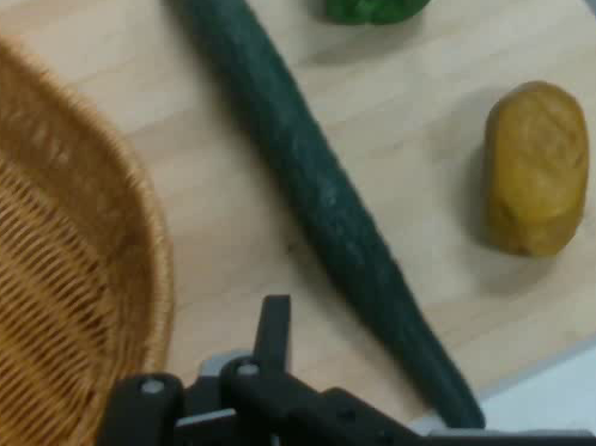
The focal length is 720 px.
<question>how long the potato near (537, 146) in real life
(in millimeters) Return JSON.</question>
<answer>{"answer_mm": 87}</answer>
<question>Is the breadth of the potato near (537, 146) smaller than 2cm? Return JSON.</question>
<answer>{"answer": false}</answer>
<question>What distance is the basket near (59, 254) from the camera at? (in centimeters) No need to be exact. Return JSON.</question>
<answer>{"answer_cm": 40}</answer>
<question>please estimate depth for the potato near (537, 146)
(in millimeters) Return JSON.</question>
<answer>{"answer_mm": 349}</answer>
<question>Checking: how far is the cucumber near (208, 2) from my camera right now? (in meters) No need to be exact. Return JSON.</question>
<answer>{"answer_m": 0.41}</answer>
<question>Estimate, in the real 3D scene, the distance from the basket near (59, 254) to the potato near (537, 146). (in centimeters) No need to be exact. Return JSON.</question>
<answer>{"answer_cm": 26}</answer>
